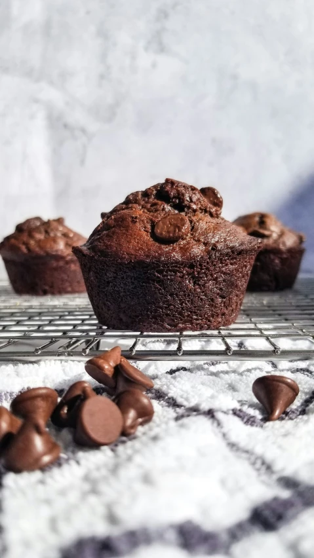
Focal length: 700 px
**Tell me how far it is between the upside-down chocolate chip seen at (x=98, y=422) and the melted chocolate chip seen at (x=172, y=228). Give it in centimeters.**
Approx. 10.2 centimeters

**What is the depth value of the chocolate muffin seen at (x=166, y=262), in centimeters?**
Approx. 26.6 centimeters

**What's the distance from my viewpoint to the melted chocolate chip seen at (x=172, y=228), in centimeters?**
Approx. 26.7 centimeters

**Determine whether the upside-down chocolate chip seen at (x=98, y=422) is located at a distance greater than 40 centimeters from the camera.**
No

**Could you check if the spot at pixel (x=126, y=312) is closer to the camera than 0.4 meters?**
Yes

